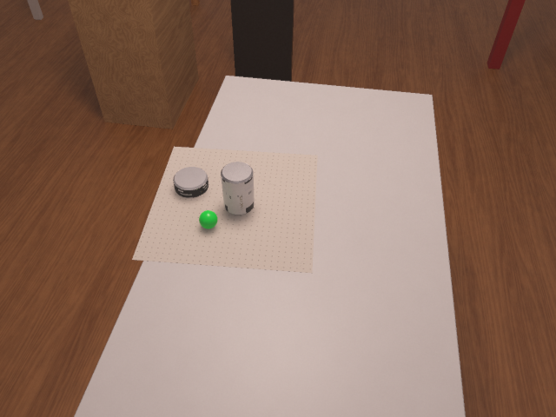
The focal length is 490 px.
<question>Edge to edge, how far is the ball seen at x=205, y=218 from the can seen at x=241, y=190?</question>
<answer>1.5 inches</answer>
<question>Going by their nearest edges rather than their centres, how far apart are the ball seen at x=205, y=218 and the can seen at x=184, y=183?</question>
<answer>3.1 inches</answer>
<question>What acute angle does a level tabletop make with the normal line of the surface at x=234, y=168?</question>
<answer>90 degrees</answer>
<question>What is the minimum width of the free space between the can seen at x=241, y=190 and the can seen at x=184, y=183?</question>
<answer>2.3 inches</answer>
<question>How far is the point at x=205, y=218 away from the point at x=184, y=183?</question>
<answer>5.3 inches</answer>
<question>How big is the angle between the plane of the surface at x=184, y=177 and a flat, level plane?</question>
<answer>0 degrees</answer>
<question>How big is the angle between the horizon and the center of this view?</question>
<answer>46 degrees</answer>
